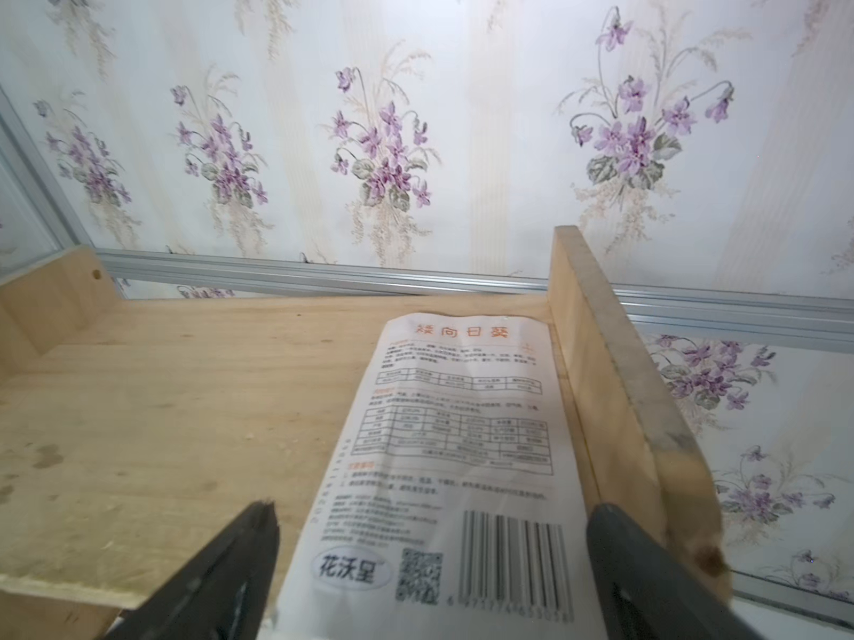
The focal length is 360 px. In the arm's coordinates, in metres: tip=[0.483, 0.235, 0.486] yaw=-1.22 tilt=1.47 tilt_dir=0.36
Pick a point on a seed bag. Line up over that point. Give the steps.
Seed bag: pixel (463, 421)
Where the gripper would land: (439, 608)
Gap right in the image ~ 0.014 m
Gap up in the image ~ 0.073 m
Image right, in the arm's axes = (cos(yaw), sin(yaw)) = (cos(-1.22), sin(-1.22)) = (0.344, -0.939)
Image up, in the arm's axes = (-sin(yaw), cos(yaw)) = (0.939, 0.344)
Move = gap right * image right + gap up * image up = 0.014 * (0.344, -0.939) + 0.073 * (0.939, 0.344) = (0.073, 0.012) m
Target = tip + move = (0.483, 0.235) + (0.073, 0.012) = (0.556, 0.247) m
Length of the move = sqrt(0.073**2 + 0.012**2) = 0.074 m
Lined up to begin with (within 0.02 m)? 0.074 >= 0.02, so no
